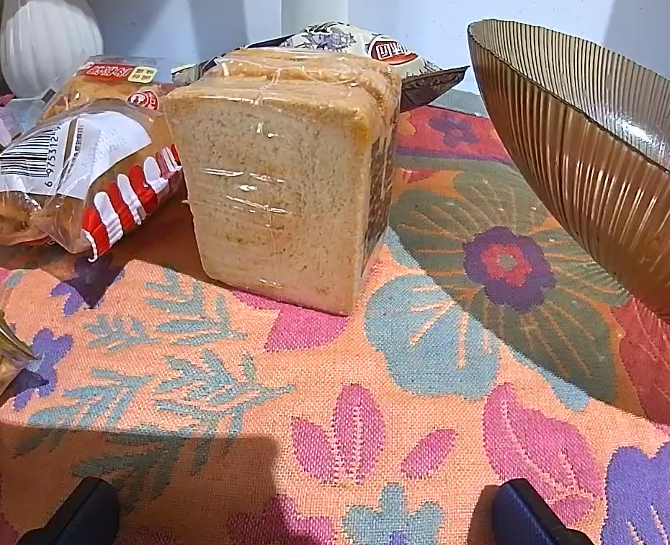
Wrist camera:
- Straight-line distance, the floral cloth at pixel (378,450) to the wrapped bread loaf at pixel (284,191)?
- 7.1 centimetres
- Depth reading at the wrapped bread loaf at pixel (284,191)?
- It's 11.3 centimetres away.
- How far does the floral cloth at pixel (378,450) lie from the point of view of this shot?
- Maybe 10.7 centimetres.
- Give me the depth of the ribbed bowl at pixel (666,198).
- Around 8.6 centimetres.
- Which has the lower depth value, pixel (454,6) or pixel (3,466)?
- Pixel (3,466), I think.
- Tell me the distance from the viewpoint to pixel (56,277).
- About 15.1 centimetres.
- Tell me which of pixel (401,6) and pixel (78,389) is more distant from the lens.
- Farther: pixel (401,6)
